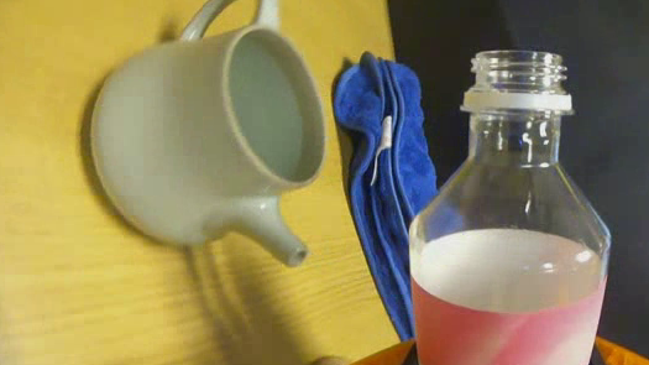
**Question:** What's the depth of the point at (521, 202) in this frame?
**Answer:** 8.9 centimetres

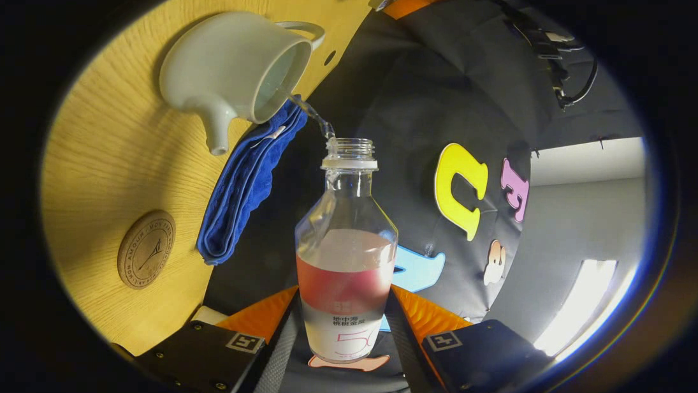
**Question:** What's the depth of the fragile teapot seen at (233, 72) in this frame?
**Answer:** 5.1 centimetres

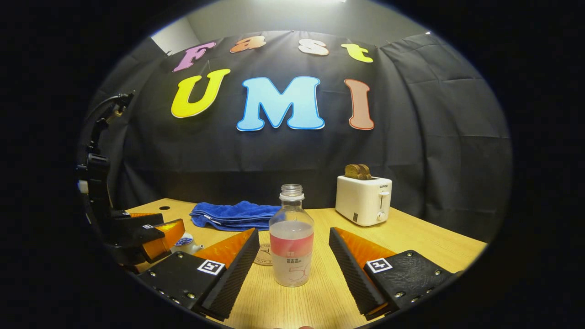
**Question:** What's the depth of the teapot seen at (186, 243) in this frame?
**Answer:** 17.6 centimetres

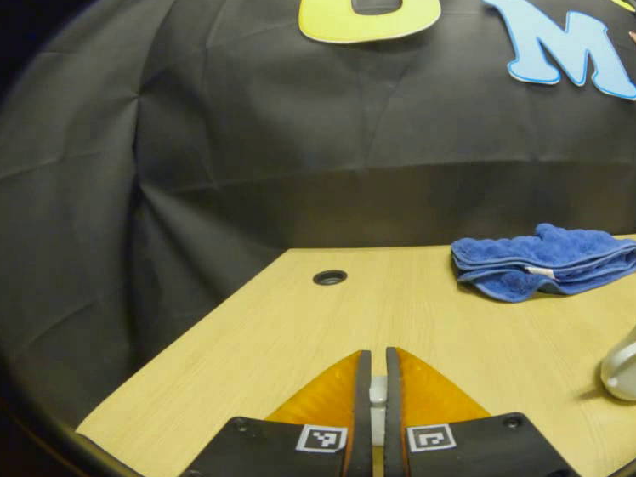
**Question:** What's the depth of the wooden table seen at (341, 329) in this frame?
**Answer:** 30.4 centimetres

